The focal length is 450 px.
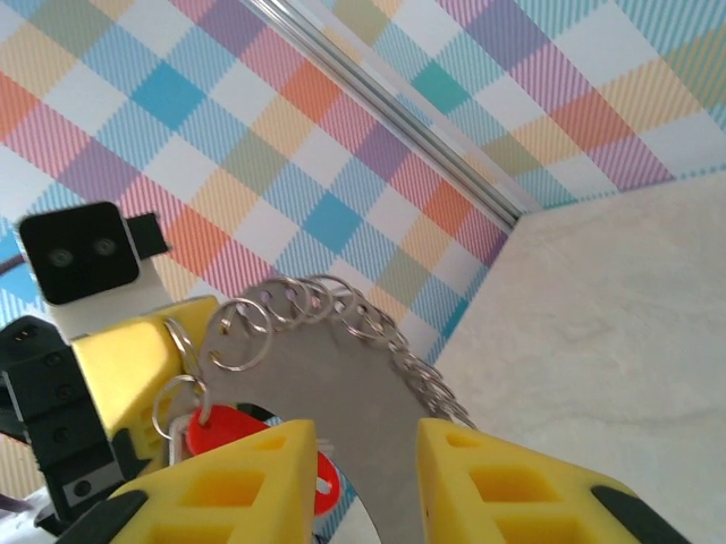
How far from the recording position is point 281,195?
80.0cm

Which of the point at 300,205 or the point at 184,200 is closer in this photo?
the point at 184,200

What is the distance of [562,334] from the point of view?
597 millimetres

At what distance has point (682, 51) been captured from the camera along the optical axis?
48.1 centimetres

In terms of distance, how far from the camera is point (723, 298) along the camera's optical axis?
1.452 ft

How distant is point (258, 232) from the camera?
783 millimetres

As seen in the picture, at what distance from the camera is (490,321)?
2.468 feet

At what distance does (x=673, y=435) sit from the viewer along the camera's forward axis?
1.319 feet

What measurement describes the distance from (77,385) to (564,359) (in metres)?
0.542

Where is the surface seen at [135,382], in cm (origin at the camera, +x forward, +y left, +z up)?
(13.6, 6.8, -3.3)

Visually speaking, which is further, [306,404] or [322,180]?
[322,180]

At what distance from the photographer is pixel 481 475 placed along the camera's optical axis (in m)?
0.070

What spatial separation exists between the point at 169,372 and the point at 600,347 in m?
0.530

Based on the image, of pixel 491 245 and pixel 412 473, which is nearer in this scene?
pixel 412 473

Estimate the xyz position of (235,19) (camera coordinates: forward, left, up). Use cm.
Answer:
(78.2, 21.6, 44.9)

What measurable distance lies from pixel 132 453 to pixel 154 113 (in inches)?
28.41
